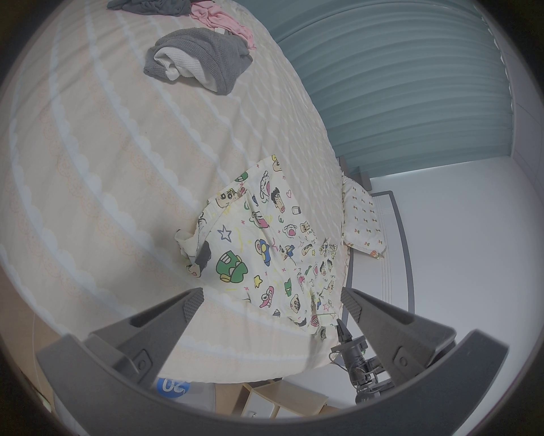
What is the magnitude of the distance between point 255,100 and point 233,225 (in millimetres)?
349

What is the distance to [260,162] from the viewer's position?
0.980 feet

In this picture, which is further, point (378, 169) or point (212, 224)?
point (378, 169)

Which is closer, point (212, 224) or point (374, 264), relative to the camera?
point (212, 224)

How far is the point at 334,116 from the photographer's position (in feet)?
3.87

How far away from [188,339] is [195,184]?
20.9cm

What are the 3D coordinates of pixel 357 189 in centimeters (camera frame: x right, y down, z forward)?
(73.8, -24.2, 113.3)

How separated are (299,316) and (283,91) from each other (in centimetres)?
80.8

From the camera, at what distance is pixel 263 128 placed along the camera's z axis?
340mm

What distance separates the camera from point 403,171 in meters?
1.30

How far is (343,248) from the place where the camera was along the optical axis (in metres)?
0.88

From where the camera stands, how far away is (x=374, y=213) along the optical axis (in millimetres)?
1097

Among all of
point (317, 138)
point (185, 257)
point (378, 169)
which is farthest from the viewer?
point (378, 169)

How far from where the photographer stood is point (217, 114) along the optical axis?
0.23 m

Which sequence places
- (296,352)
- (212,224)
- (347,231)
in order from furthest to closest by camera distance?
(347,231)
(296,352)
(212,224)

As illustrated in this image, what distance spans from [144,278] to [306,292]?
0.40m

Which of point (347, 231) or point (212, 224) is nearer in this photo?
point (212, 224)

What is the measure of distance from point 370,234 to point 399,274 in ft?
1.14

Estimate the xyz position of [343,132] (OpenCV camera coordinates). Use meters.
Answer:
(0.739, -0.877, 1.277)

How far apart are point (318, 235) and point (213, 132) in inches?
18.41

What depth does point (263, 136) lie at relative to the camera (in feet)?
1.09

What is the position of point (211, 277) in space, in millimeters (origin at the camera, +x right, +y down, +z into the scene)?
(-78, 77, 174)

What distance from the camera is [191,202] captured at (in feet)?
0.60
